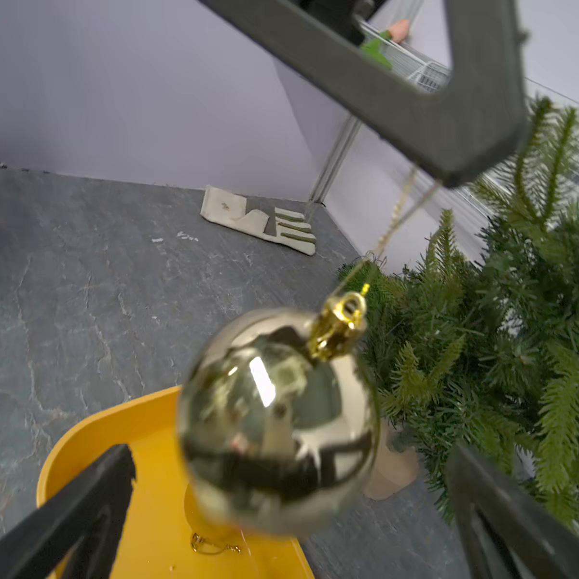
To line the gripper up with the yellow tray at x=155, y=549, it should move 0.12 meters left and 0.24 meters down.
Along where the gripper points, the separation between its tips and the yellow tray at x=155, y=549 is 0.09 meters.
